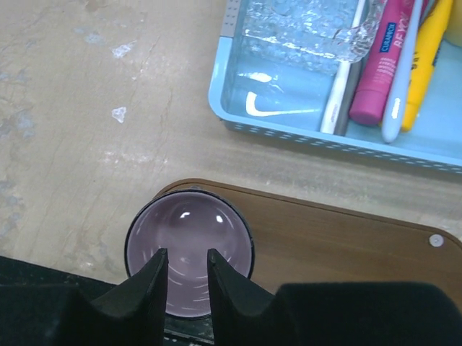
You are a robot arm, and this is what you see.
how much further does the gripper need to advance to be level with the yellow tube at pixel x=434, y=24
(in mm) 209 millimetres
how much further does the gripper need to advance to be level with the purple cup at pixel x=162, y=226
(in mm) 74 millimetres
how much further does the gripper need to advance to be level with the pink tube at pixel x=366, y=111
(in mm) 166 millimetres
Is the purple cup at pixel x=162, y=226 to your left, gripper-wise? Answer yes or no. Yes
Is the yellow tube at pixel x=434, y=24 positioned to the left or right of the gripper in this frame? Right
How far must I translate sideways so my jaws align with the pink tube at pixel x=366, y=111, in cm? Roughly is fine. Right: 16 centimetres
